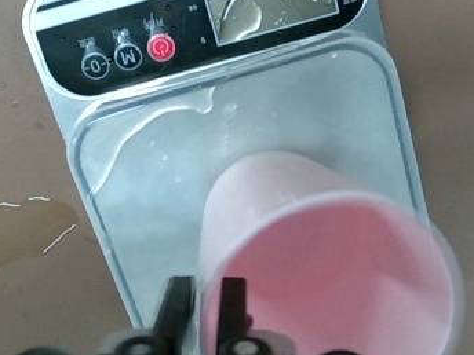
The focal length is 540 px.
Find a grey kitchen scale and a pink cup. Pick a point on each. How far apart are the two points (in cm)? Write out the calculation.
Grey kitchen scale: pixel (200, 54), depth ≈ 22.5 cm
Pink cup: pixel (343, 271), depth ≈ 21.4 cm
Offset across the image ≈ 10.6 cm
Depth offset = 22.5 − 21.4 = 1.1 cm
Straight-line distance = √(offset across the image² + depth offset²) = √(10.6² + 1.1²) = 10.7 cm
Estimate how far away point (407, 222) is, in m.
0.191
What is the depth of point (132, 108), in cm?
22.2
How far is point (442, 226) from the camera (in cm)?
28.2
